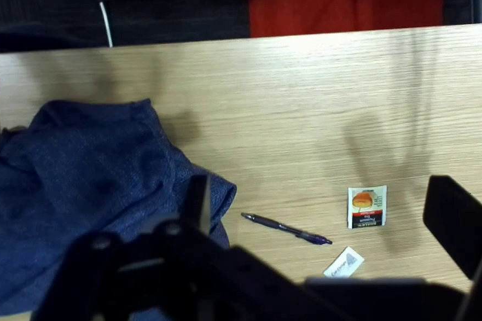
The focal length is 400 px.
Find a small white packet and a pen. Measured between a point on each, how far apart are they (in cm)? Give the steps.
Small white packet: at (343, 262), depth ≈ 61.1 cm
Pen: at (286, 229), depth ≈ 58.5 cm
Difference across the image ≈ 10.6 cm
Depth difference = 61.1 − 58.5 = 2.6 cm
Total distance = √(difference across the image² + depth difference²) = √(10.6² + 2.6²) = 10.9 cm
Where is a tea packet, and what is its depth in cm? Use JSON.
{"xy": [367, 206], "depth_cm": 59.2}
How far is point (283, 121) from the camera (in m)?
0.548
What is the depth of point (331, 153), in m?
0.566
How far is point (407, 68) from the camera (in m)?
0.545
